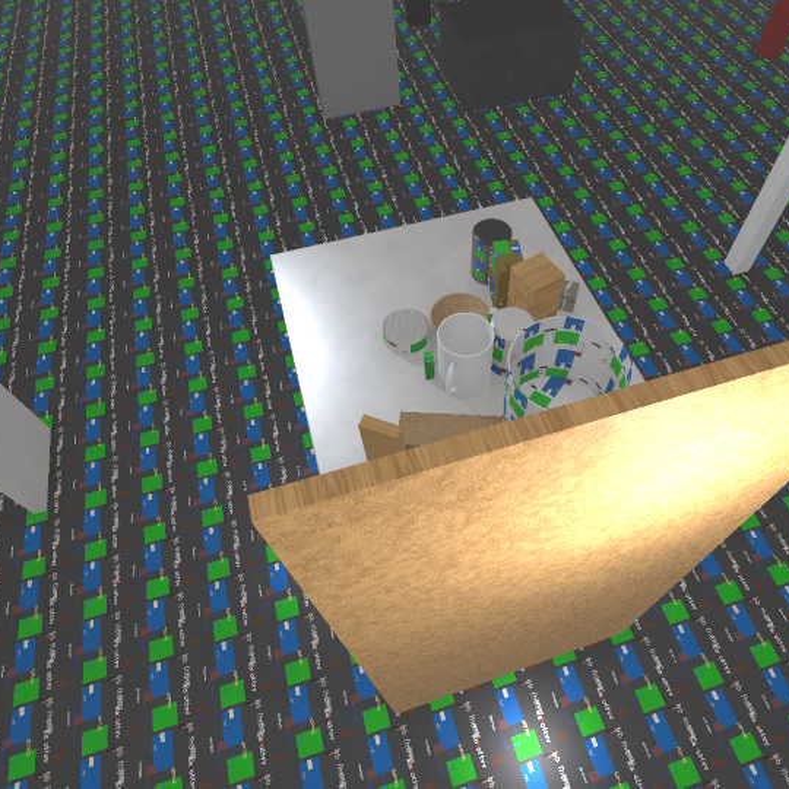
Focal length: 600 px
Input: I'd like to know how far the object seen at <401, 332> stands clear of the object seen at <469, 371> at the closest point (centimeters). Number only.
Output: 5.2
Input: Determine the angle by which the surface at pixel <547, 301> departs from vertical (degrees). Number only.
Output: 0
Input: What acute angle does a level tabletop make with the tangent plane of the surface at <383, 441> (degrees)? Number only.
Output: 89
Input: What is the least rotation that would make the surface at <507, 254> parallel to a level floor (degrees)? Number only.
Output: 0
